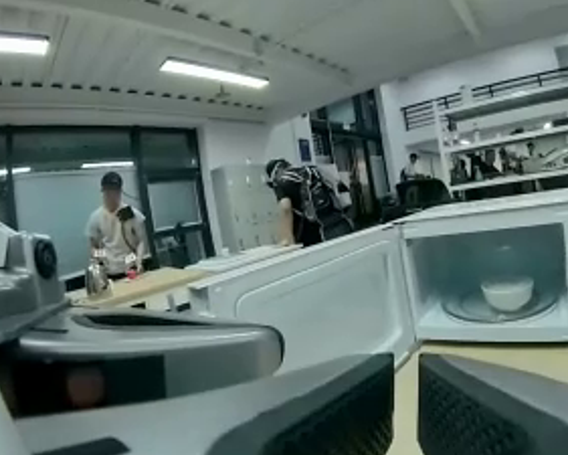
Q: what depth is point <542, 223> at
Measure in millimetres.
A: Close to 348 millimetres.
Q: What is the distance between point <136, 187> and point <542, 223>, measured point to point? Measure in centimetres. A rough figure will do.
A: My estimate is 475 centimetres.
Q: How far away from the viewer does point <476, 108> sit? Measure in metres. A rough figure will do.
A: Close to 2.55 metres.
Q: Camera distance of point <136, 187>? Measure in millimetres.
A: It's about 4388 millimetres away.
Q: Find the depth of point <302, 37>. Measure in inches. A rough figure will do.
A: It's 121 inches away.
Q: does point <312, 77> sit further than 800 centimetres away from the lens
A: no
